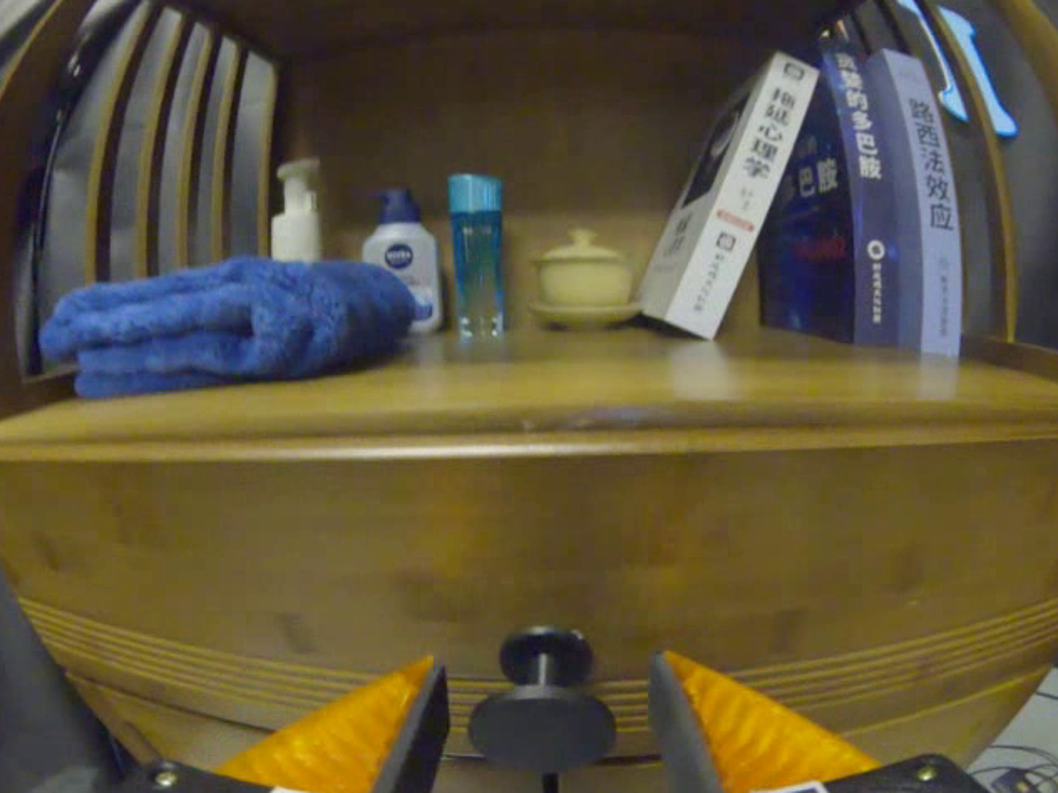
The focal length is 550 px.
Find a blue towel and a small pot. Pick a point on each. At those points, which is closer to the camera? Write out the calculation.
Blue towel: at (240, 322), depth ≈ 19.1 cm
Small pot: at (581, 266), depth ≈ 36.0 cm
Compare the depths: 19.1 < 36.0
Answer: blue towel
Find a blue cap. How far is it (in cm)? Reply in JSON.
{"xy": [477, 191], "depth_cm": 35.7}
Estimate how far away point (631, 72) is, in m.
0.390
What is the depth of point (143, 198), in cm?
24.5
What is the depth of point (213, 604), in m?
0.157
